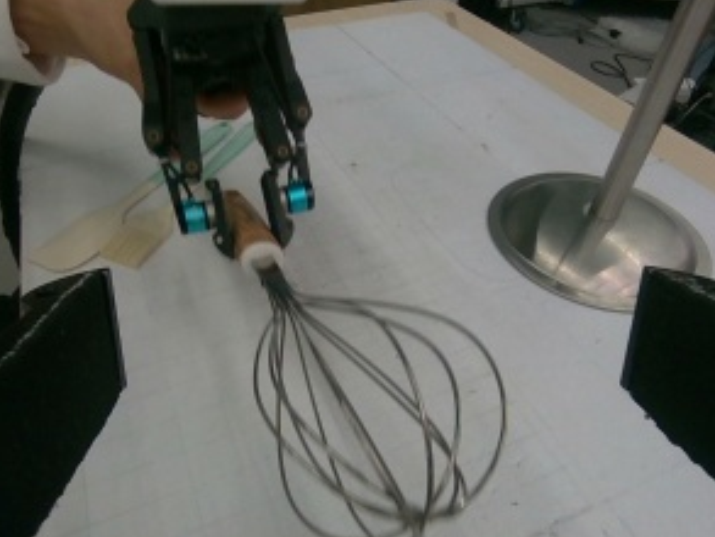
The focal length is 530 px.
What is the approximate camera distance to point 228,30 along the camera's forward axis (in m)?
0.24

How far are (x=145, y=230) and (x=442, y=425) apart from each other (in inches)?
9.40

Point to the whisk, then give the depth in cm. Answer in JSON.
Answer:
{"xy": [372, 406], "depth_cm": 28.0}

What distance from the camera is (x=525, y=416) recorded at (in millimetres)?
281

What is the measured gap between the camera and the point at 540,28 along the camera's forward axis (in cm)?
233.8

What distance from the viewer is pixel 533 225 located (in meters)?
0.39

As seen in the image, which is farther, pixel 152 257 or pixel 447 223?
pixel 447 223

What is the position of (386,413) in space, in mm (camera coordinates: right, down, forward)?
(15, 75, 277)

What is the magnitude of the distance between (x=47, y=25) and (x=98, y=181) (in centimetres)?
12.8

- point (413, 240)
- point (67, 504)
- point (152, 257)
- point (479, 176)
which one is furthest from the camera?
point (479, 176)

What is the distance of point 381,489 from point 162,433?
112 mm

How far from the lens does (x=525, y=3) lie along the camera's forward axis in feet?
8.22

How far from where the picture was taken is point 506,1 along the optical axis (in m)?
2.44

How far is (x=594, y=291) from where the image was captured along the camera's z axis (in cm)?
34.4

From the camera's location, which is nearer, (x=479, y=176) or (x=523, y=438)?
(x=523, y=438)

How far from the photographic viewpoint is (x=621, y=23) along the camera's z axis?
2.35 metres

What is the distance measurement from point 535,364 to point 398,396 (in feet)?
0.27

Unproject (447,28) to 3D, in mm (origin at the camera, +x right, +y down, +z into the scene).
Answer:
(112, -300, 669)
